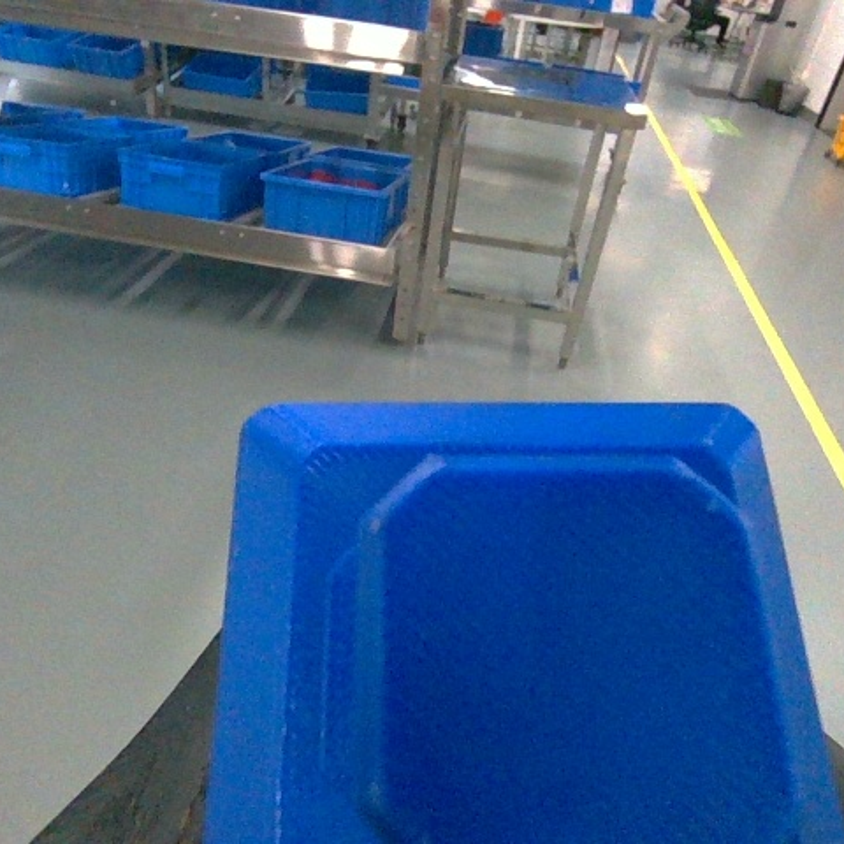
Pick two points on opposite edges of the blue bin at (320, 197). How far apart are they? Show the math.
Real size: about 39.5 cm
Opposite edges: (266, 188), (399, 210)
Size in pixels = sqrt((399 - 266)^2 + (210 - 188)^2) = 135 px
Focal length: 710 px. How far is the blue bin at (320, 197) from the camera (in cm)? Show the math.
Depth = focal length * real size / size in pixels = 710 * 39.5 / 135 = 207.7 cm
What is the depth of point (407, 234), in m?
2.087
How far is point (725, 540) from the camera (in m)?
0.062
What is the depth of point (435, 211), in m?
2.081
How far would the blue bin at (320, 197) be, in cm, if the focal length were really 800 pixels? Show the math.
Depth = focal length * real size / size in pixels = 800 * 39.5 / 135 = 234.1 cm
